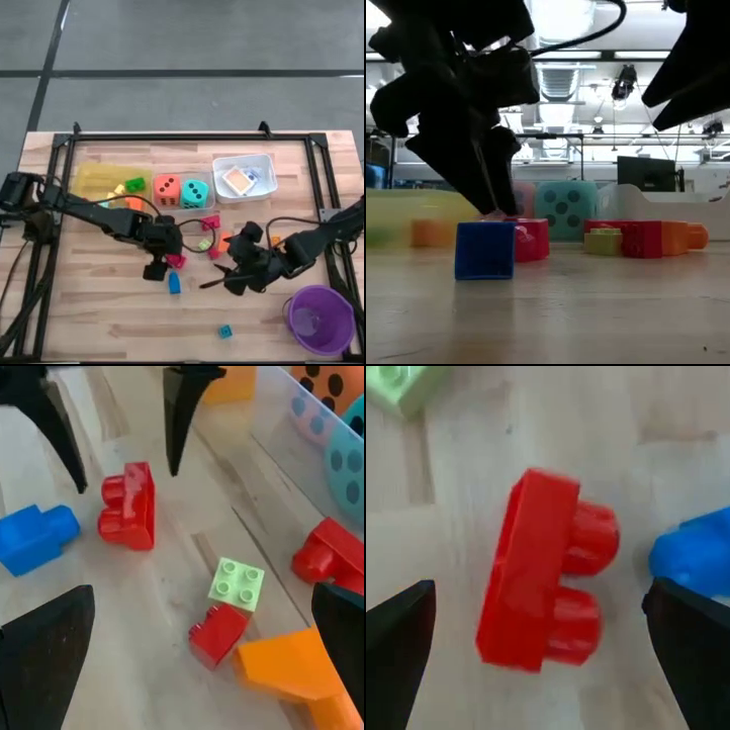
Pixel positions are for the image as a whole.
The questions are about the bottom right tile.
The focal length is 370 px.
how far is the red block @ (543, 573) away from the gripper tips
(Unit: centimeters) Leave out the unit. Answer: 0.8
